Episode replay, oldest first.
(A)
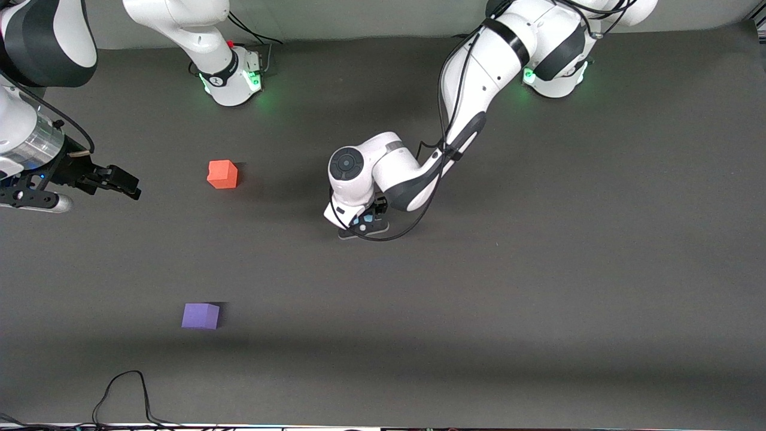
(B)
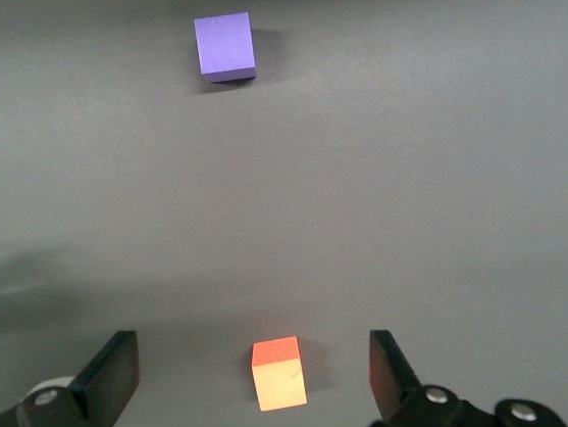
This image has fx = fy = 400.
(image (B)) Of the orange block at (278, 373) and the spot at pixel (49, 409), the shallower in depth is the spot at pixel (49, 409).
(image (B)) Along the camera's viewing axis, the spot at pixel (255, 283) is 542 millimetres out.
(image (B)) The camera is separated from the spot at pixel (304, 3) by 486 millimetres.
